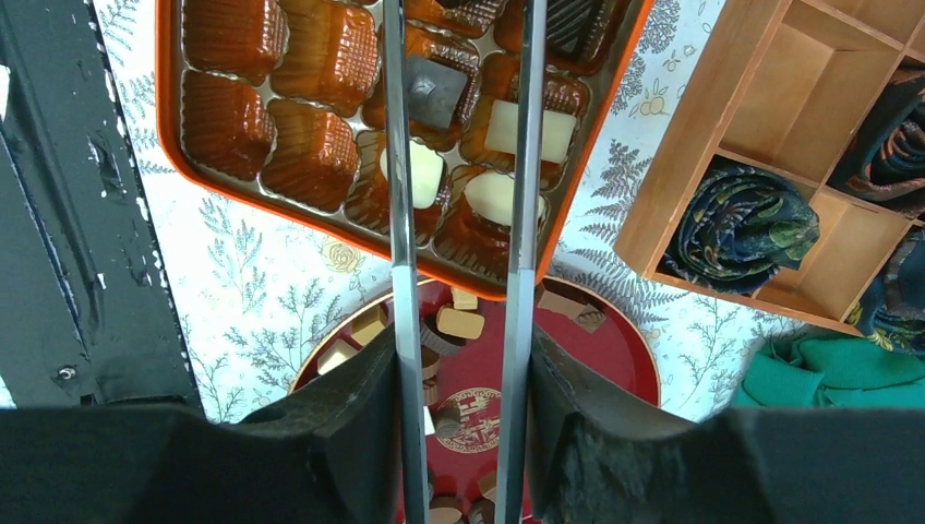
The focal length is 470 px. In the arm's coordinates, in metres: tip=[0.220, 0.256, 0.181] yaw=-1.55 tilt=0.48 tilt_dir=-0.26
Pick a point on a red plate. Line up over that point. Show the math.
Red plate: at (611, 349)
Going straight down, the gripper lands at: (429, 187)
Gap right in the image ≈ 0.141 m
Gap up in the image ≈ -0.138 m
Image right, in the arm's axes = (cos(yaw), sin(yaw)) = (cos(-1.55), sin(-1.55)) = (0.021, -1.000)
Image up, in the arm's axes = (-sin(yaw), cos(yaw)) = (1.000, 0.021)
Move = gap right · image right + gap up · image up = 0.141 · (0.021, -1.000) + (-0.138) · (1.000, 0.021) = (-0.135, -0.144) m
Goal = tip + move = (0.220, 0.256) + (-0.135, -0.144) = (0.085, 0.112) m
Distance to move = √((-0.135)² + (-0.144)²) = 0.197 m
Lined up before the move (within 0.02 m)? 0.197 ≥ 0.02, so no
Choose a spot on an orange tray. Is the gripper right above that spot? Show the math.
Orange tray: at (226, 106)
Going straight down, the gripper lands at: (429, 187)
Gap right in the image ≈ -0.100 m
Gap up in the image ≈ 0.057 m
Image right, in the arm's axes = (cos(yaw), sin(yaw)) = (cos(-1.55), sin(-1.55)) = (0.021, -1.000)
Image up, in the arm's axes = (-sin(yaw), cos(yaw)) = (1.000, 0.021)
Move = gap right · image right + gap up · image up = -0.100 · (0.021, -1.000) + 0.057 · (1.000, 0.021) = (0.055, 0.101) m
Goal = tip + move = (0.220, 0.256) + (0.055, 0.101) = (0.275, 0.357) m
Distance to move = √(0.055² + 0.101²) = 0.115 m
Lined up (within 0.02 m)? 0.115 ≥ 0.02, so no
